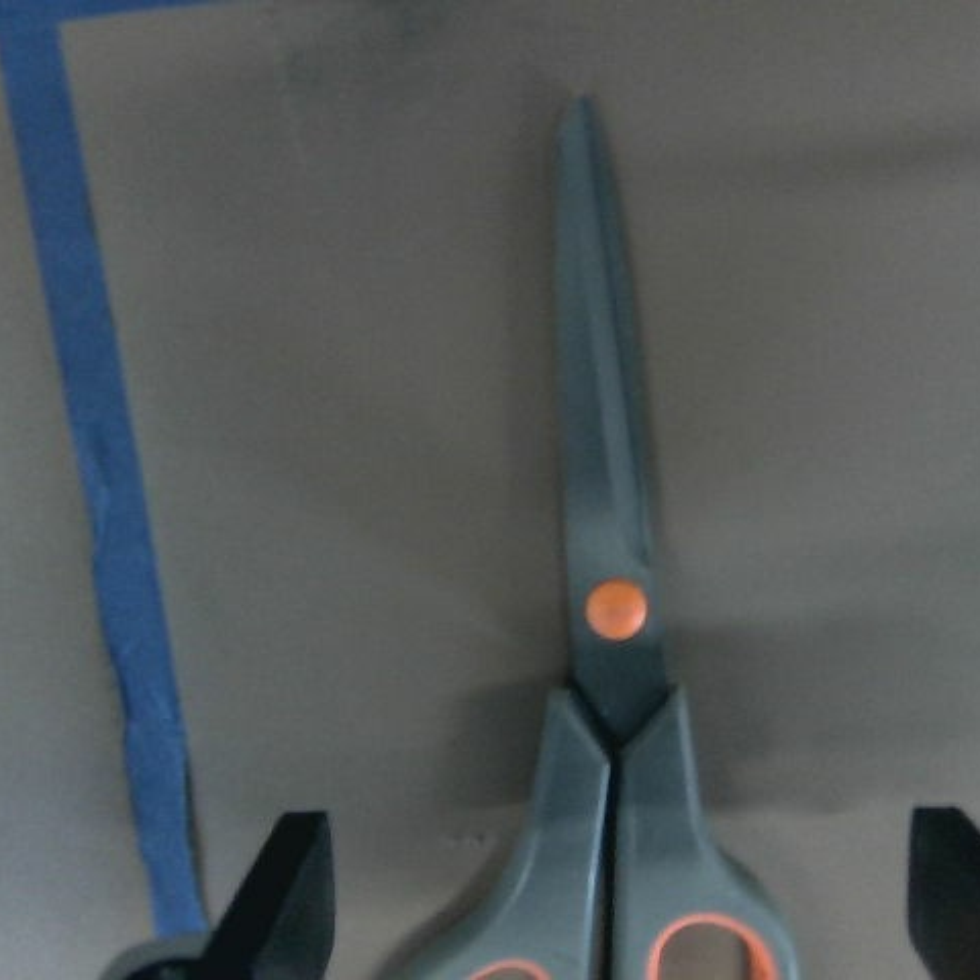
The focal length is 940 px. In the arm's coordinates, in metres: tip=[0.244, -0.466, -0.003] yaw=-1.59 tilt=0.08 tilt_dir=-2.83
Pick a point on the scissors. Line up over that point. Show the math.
Scissors: at (611, 595)
Spot straight below the gripper: (613, 832)
Offset right in the image ≈ -0.001 m
Offset up in the image ≈ 0.042 m
Image right, in the arm's axes = (cos(yaw), sin(yaw)) = (cos(-1.59), sin(-1.59)) = (-0.019, -1.000)
Image up, in the arm's axes = (-sin(yaw), cos(yaw)) = (1.000, -0.019)
Move = offset right × image right + offset up × image up = -0.001 × (-0.019, -1.000) + 0.042 × (1.000, -0.019) = (0.042, 0.000) m
New position = tip + move = (0.244, -0.466) + (0.042, 0.000) = (0.286, -0.466) m
Length of the move = √(0.042² + 0.000²) = 0.042 m
Lined up before the move (within 0.02 m)? 0.042 ≥ 0.02, so no
